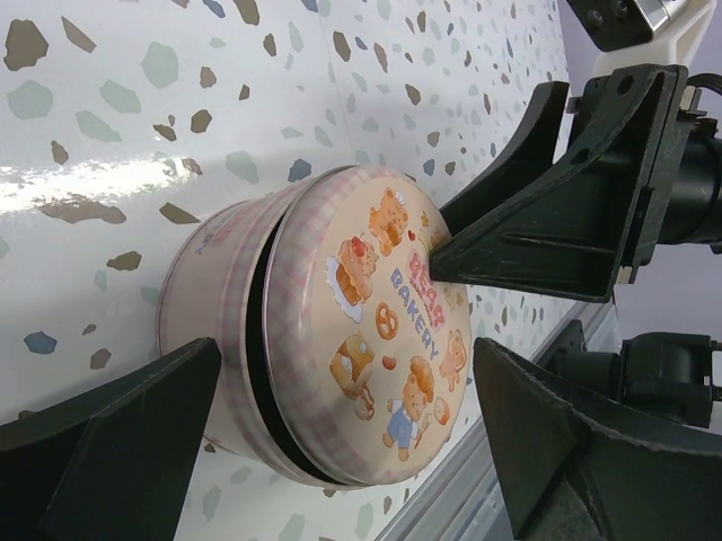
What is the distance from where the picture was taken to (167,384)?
0.109 meters

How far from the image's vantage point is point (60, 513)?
0.071m

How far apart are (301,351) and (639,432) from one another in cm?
9.2

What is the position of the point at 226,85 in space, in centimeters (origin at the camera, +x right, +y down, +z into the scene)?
(-7.1, -9.5, 21.9)

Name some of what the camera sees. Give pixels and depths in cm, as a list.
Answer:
- tin (203,304): 15.9 cm
- lid (384,327): 17.1 cm

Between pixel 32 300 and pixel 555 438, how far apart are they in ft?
0.568

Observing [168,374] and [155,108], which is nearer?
[168,374]

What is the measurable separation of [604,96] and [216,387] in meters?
0.198

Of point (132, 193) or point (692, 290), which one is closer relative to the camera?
point (132, 193)

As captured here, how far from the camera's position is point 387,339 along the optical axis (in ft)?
0.564

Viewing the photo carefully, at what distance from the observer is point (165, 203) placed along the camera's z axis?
0.193 m

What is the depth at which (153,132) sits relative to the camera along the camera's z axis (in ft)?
0.627

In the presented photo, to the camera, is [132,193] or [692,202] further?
[692,202]

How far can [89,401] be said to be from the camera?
0.089 m

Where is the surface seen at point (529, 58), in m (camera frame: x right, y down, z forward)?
(0.196, -0.262, 0.528)

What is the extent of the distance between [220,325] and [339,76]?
198mm

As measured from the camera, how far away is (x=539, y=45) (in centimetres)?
55.8

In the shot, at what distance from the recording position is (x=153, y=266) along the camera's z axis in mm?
187
